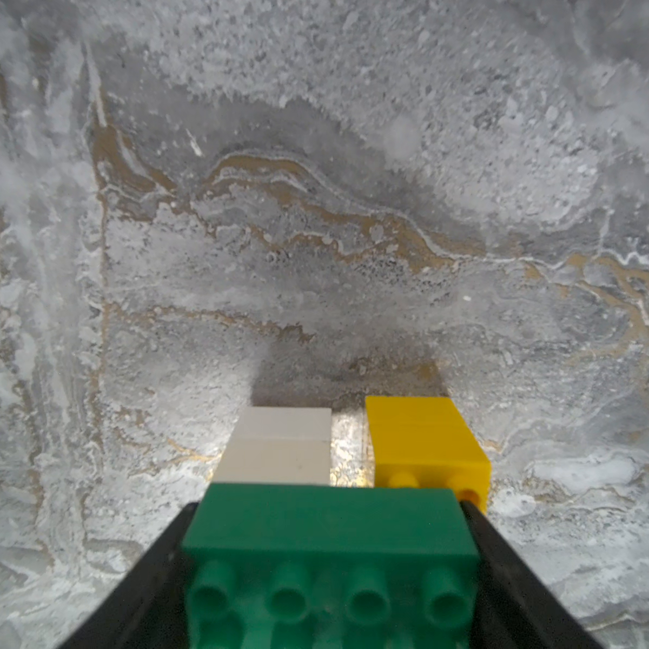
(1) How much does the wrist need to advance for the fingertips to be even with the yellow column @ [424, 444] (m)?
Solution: about 0.015 m
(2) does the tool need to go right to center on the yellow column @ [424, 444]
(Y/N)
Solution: Y
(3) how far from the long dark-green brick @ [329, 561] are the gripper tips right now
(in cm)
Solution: about 2.4 cm
